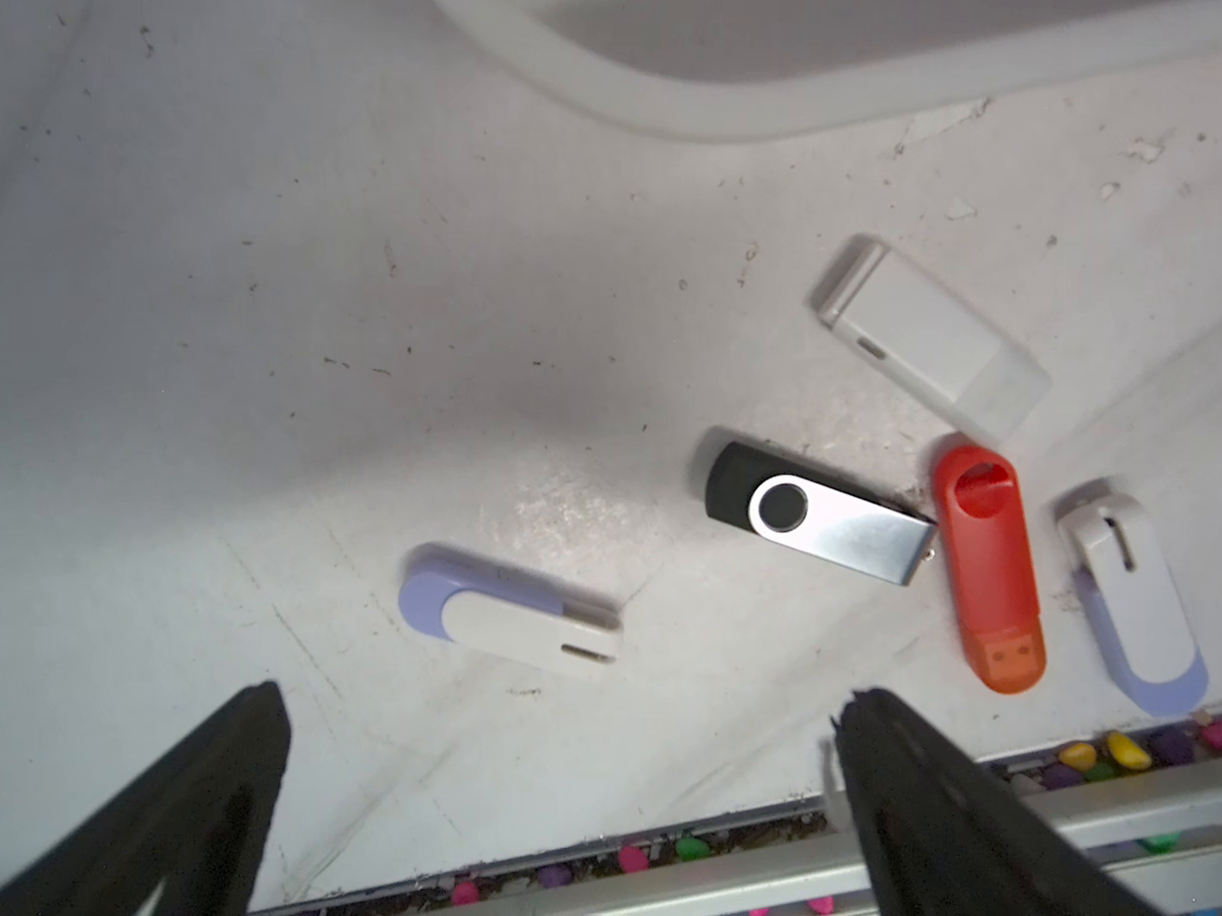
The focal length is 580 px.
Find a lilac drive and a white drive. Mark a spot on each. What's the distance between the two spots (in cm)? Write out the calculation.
Lilac drive: at (510, 623), depth ≈ 15.4 cm
White drive: at (928, 341), depth ≈ 13.2 cm
Difference in the image plane ≈ 11.9 cm
Depth difference = 15.4 - 13.2 = 2.2 cm
Distance = √(difference in the image plane² + depth difference²) = √(11.9² + 2.2²) = 12.1 cm
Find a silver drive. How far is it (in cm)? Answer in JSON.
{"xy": [817, 524], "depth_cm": 14.0}
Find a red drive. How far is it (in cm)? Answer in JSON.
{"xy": [987, 567], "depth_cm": 14.3}
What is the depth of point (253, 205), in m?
0.138
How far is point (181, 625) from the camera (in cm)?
16.5
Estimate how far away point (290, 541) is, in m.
0.158
